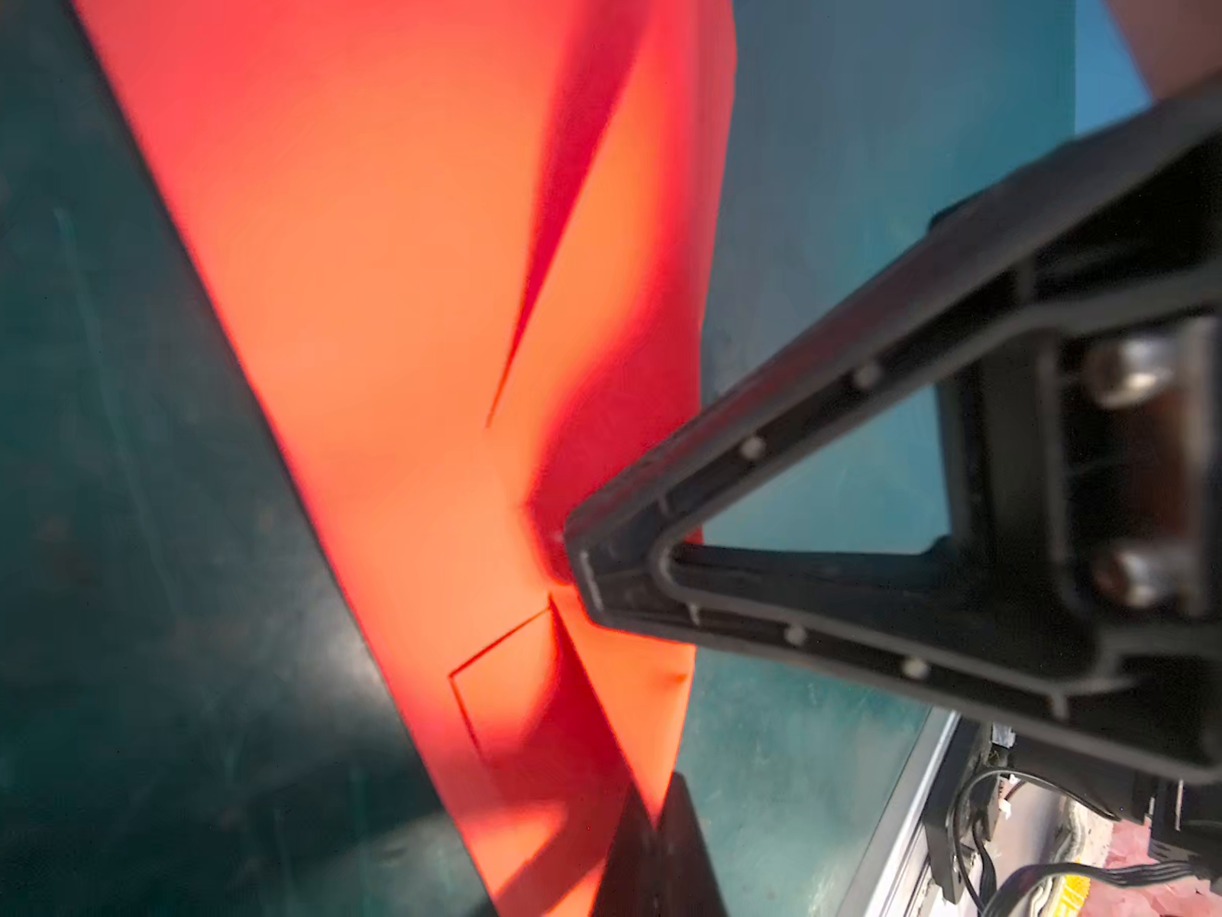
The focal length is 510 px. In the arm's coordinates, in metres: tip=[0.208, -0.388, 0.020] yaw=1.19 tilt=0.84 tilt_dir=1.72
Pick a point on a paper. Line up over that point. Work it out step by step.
Paper: pixel (375, 278)
Going straight down, the gripper lands at: (644, 768)
Error right in the image ≈ -0.042 m
Error up in the image ≈ 0.075 m
Image right, in the arm's axes = (cos(yaw), sin(yaw)) = (cos(1.19), sin(1.19)) = (0.372, 0.928)
Image up, in the arm's axes = (-sin(yaw), cos(yaw)) = (-0.928, 0.372)
Move = error right × image right + error up × image up = -0.042 × (0.372, 0.928) + 0.075 × (-0.928, 0.372) = (-0.085, -0.011) m
Goal = tip + move = (0.208, -0.388) + (-0.085, -0.011) = (0.123, -0.399) m
Length of the move = √((-0.085)² + (-0.011)²) = 0.086 m
Already lined up (within 0.02 m)? 0.086 ≥ 0.02, so no
